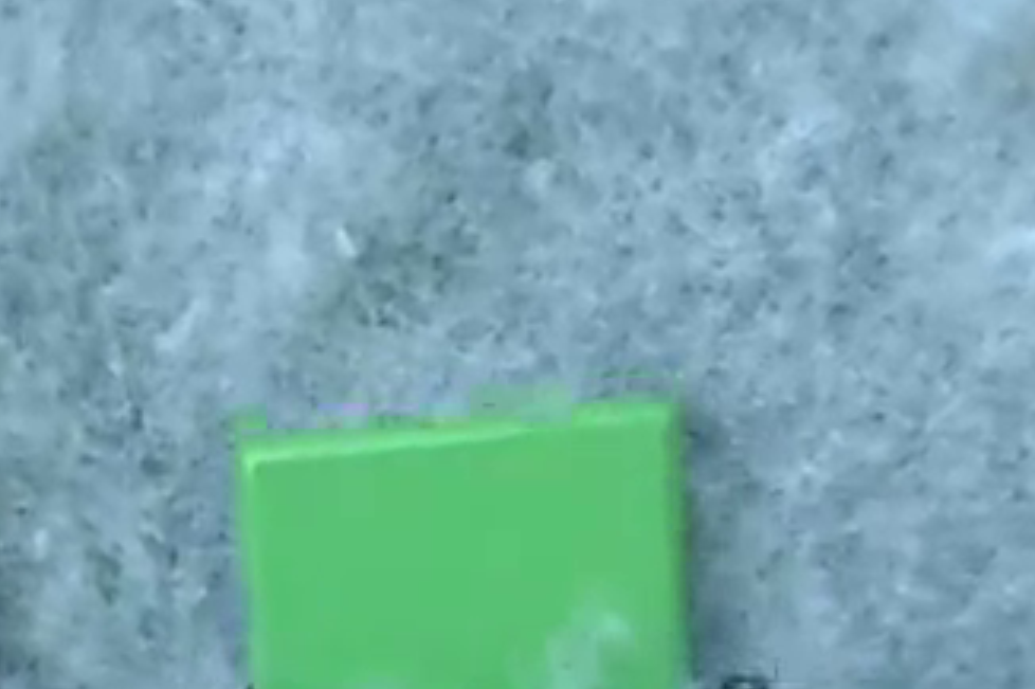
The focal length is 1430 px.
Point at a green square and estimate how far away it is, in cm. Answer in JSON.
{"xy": [468, 655], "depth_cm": 12.0}
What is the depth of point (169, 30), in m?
0.111
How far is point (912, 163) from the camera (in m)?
0.111
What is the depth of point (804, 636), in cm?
11.7
